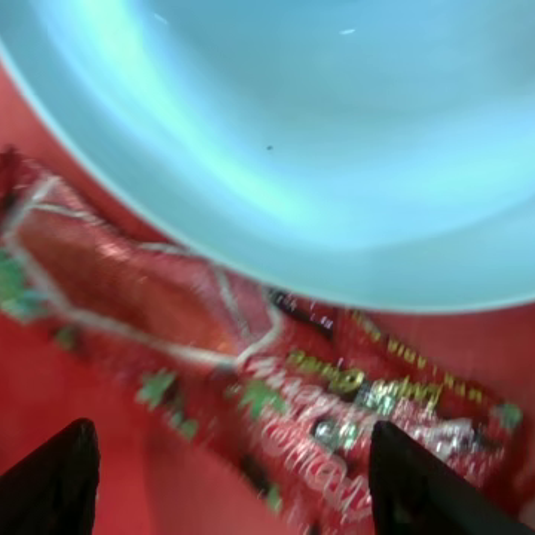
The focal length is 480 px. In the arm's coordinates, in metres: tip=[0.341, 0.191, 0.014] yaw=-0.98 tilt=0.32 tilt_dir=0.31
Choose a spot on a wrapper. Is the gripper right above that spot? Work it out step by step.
Wrapper: at (272, 373)
Where the gripper would land: (224, 395)
Error right in the picture ~ 0.012 m
Error up in the picture ~ 0.005 m
Picture right, in the arm's axes = (cos(yaw), sin(yaw)) = (cos(-0.98), sin(-0.98)) = (0.557, -0.830)
Picture up, in the arm's axes = (-sin(yaw), cos(yaw)) = (0.830, 0.557)
Move = error right * picture right + error up * picture up = 0.012 * (0.557, -0.830) + 0.005 * (0.830, 0.557) = (0.011, -0.007) m
Target = tip + move = (0.341, 0.191) + (0.011, -0.007) = (0.352, 0.184) m
Length of the move = sqrt(0.011**2 + (-0.007)**2) = 0.013 m
Lined up (within 0.02 m)? 0.013 < 0.02, so yes
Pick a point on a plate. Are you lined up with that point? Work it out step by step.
Plate: at (434, 155)
Where the gripper would land: (224, 395)
Error right in the picture ~ 0.047 m
Error up in the picture ~ 0.058 m
Picture right, in the arm's axes = (cos(yaw), sin(yaw)) = (cos(-0.98), sin(-0.98)) = (0.557, -0.830)
Picture up, in the arm's axes = (-sin(yaw), cos(yaw)) = (0.830, 0.557)
Move = error right * picture right + error up * picture up = 0.047 * (0.557, -0.830) + 0.058 * (0.830, 0.557) = (0.074, -0.007) m
Target = tip + move = (0.341, 0.191) + (0.074, -0.007) = (0.415, 0.184) m
Length of the move = sqrt(0.074**2 + (-0.007)**2) = 0.074 m
Lined up (within 0.02 m)? 0.074 >= 0.02, so no
